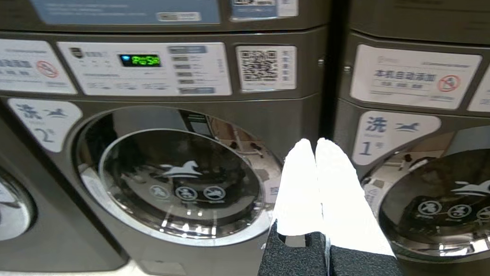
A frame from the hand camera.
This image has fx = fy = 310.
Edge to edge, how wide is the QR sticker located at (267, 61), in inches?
4.0in
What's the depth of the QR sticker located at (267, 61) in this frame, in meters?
0.550m
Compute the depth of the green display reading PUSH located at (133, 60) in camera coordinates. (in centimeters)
53.8cm
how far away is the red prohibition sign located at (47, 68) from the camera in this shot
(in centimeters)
55.8cm
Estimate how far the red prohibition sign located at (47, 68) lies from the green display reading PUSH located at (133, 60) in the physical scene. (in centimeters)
17.0cm
